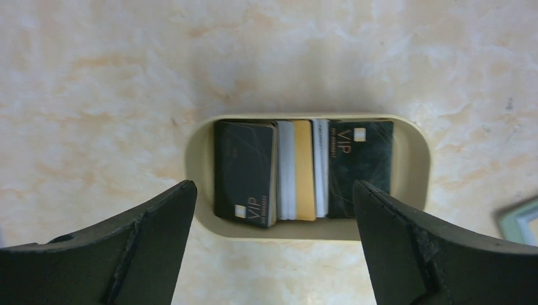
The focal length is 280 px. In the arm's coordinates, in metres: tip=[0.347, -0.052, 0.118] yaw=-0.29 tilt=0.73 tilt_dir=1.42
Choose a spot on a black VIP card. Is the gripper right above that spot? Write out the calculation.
Black VIP card: pixel (359, 139)
Spot straight below the gripper: (284, 162)
Gap right in the image ≈ 0.060 m
Gap up in the image ≈ 0.019 m
Image right, in the arm's axes = (cos(yaw), sin(yaw)) = (cos(-0.29), sin(-0.29)) = (0.958, -0.286)
Image up, in the arm's axes = (-sin(yaw), cos(yaw)) = (0.286, 0.958)
Move = gap right × image right + gap up × image up = 0.060 × (0.958, -0.286) + 0.019 × (0.286, 0.958) = (0.063, 0.001) m
Goal = tip + move = (0.347, -0.052) + (0.063, 0.001) = (0.410, -0.051) m
Distance to move = √(0.063² + 0.001²) = 0.063 m
Lined up (within 0.02 m)? 0.063 ≥ 0.02, so no
